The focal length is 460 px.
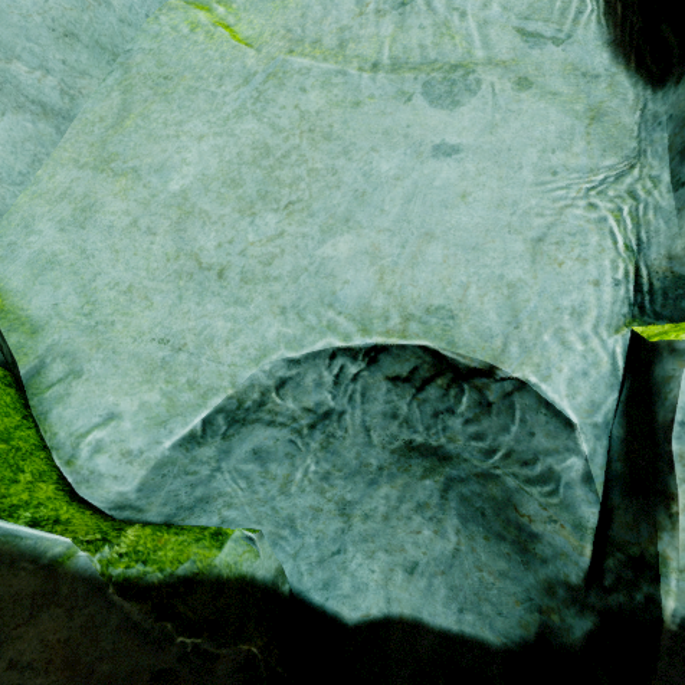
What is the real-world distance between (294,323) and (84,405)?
0.57 meters

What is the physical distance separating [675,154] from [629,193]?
4.9 inches

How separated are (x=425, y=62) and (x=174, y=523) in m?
1.48

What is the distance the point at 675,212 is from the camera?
3.45 feet

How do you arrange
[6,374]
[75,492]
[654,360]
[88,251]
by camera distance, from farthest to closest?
[6,374], [88,251], [75,492], [654,360]

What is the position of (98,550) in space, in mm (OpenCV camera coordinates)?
(-580, 504, 1110)

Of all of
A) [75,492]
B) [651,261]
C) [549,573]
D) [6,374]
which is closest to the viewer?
[651,261]

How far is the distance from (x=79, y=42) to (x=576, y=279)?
163cm

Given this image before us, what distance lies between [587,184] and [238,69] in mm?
1082

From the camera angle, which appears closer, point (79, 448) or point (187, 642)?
point (187, 642)

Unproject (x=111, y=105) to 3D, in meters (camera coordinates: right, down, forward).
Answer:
(-0.70, -0.72, 1.57)

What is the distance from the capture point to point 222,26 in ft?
5.40

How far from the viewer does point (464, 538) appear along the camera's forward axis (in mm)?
1337

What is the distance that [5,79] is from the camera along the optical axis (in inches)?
58.9

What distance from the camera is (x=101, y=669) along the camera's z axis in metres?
1.05

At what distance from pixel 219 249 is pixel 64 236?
1.56ft

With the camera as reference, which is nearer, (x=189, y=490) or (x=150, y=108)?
(x=189, y=490)

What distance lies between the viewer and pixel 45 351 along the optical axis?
4.22 ft

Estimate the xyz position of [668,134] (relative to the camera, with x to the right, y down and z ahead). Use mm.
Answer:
(803, -505, 1124)

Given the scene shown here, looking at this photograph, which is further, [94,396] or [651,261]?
[94,396]

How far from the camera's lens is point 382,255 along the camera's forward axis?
1224 mm

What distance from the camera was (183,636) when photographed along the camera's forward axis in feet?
3.61

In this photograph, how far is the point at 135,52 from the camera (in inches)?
64.4
